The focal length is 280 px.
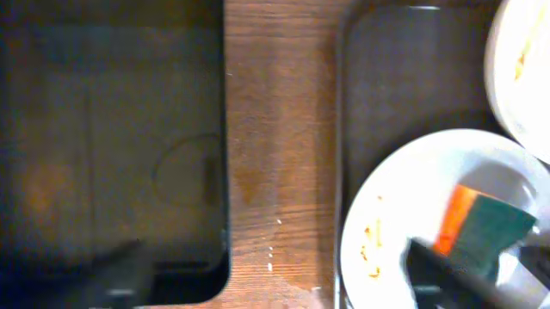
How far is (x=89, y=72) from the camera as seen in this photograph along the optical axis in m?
0.204

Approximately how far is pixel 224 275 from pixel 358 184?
5.14 inches

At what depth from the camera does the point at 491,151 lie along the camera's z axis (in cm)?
22.4

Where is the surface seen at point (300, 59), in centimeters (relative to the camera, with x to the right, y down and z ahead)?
(2.0, -7.4, 22.0)

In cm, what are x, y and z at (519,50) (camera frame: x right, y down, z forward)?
(19.4, -8.3, 21.9)

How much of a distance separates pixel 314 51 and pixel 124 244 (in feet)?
0.696

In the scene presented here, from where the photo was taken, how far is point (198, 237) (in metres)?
0.221

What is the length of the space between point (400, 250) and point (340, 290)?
6.1cm

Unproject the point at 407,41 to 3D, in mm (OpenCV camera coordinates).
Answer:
(108, -91, 225)

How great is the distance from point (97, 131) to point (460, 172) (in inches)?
11.52

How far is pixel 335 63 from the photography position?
221mm

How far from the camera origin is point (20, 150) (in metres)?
0.205

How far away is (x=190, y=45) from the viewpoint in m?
0.209

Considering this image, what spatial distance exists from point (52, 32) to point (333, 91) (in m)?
0.213

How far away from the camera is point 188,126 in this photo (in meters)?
0.214

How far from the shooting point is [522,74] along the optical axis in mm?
227

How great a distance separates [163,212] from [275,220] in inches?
3.47

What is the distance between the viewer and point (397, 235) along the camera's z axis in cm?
23.6
